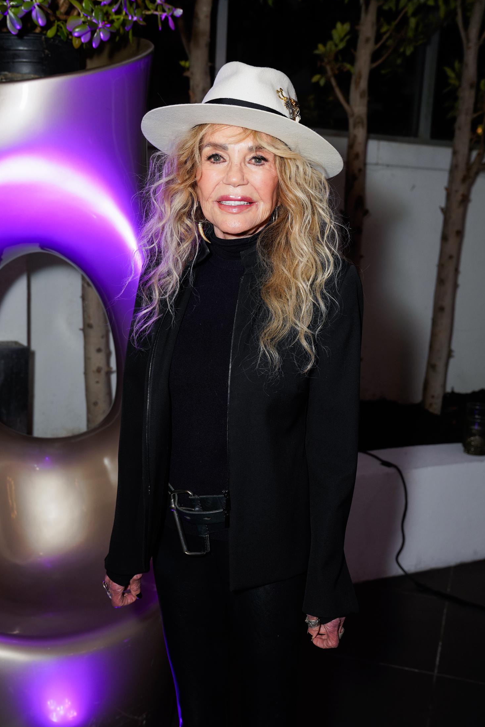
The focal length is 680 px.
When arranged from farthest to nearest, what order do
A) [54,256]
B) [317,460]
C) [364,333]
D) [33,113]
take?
[364,333] > [54,256] > [33,113] > [317,460]

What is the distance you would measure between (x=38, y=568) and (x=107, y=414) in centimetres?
43

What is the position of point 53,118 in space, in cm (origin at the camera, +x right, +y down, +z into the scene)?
(-43, -56, 155)

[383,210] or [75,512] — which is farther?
[383,210]

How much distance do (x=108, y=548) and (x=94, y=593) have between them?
4.6 inches

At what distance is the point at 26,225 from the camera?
161 cm

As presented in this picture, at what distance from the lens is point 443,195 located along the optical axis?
415 cm

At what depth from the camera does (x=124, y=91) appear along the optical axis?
5.28 ft

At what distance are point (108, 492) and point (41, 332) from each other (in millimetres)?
1619

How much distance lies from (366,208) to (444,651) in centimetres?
251

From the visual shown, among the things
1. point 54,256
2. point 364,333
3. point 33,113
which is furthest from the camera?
point 364,333

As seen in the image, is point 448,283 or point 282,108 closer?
point 282,108

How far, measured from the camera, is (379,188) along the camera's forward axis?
401 centimetres

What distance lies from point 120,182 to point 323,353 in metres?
0.76

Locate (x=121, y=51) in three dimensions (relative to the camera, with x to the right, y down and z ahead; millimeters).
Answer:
(-321, -826, 1816)

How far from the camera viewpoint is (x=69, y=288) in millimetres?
3203

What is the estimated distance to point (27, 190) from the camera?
5.17 feet

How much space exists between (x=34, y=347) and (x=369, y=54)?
6.66 ft

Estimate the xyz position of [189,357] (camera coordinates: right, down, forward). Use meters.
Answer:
(-0.10, -0.01, 1.25)

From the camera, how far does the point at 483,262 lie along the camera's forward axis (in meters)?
4.35

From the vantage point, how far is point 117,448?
1.79 meters

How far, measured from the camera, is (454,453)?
9.64 feet

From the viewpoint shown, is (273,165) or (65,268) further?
(65,268)
